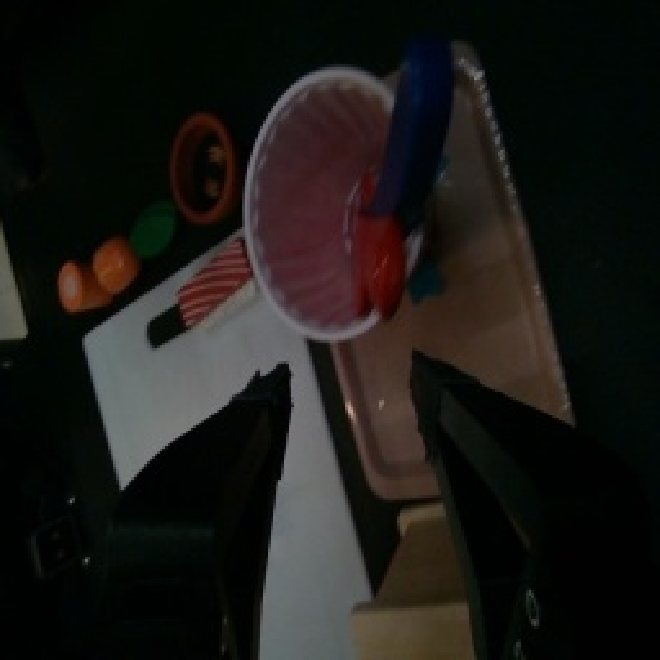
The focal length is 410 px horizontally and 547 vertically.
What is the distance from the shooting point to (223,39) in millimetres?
353

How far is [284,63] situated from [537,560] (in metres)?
0.33

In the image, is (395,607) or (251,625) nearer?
(251,625)

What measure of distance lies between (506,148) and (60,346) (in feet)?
1.66

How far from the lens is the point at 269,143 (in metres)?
0.22

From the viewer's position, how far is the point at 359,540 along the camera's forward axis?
0.34 metres

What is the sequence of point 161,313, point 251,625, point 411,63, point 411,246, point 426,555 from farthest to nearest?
point 161,313
point 426,555
point 411,246
point 411,63
point 251,625

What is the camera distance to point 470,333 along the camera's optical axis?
0.29 meters

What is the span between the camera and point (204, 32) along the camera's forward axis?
0.36 m

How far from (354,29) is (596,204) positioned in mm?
193

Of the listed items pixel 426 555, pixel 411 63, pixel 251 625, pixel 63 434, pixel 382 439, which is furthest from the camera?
pixel 63 434

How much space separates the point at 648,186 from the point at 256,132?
281 mm

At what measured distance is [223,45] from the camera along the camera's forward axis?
35.3 cm

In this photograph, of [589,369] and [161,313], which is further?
[161,313]

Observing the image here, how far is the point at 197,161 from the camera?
359 millimetres

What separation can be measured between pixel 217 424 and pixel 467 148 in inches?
9.74

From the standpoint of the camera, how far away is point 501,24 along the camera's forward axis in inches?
10.43

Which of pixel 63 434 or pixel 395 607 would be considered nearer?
pixel 395 607

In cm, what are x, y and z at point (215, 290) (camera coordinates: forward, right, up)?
(33.5, -9.5, 2.5)

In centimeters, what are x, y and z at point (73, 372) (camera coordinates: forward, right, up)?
(48.1, -30.7, -3.7)

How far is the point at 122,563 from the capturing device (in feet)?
0.23

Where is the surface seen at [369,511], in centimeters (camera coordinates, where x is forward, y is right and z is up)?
(33.2, 3.3, -11.1)

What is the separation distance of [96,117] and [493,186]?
1.320 ft
